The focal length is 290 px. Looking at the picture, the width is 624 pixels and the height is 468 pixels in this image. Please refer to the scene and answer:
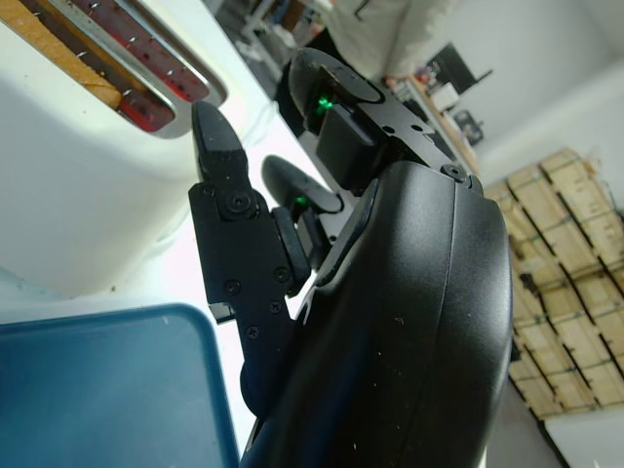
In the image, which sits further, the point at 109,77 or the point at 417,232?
the point at 109,77

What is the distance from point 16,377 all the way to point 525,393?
324.8cm

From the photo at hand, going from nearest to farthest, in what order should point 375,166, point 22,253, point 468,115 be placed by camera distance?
point 375,166 < point 22,253 < point 468,115

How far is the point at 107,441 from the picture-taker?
18.9 cm

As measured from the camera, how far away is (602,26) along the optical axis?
225.0cm

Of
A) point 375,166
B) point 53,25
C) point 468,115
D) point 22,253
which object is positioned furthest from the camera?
point 468,115

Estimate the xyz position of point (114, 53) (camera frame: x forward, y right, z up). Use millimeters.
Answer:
(145, -93, 88)

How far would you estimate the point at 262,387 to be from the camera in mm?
63

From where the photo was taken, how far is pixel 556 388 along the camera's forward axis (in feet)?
7.455

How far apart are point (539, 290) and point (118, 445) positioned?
2.952 m

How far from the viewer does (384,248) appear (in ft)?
0.199

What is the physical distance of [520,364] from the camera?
2.389m

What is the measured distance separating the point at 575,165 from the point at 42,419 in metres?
3.057

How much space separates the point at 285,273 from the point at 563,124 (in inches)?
133.16

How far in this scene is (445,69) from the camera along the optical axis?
278.9 cm

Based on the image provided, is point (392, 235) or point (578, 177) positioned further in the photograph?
point (578, 177)

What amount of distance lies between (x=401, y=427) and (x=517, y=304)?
2.983 meters

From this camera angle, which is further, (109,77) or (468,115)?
(468,115)

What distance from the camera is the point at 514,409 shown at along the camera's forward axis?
2186 millimetres

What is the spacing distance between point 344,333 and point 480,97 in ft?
11.177

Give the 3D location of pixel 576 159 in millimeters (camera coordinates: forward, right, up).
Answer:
(2170, 2080, 524)

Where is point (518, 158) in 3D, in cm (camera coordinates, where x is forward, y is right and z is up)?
(262.4, 195.5, 63.5)

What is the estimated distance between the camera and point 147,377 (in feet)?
0.732
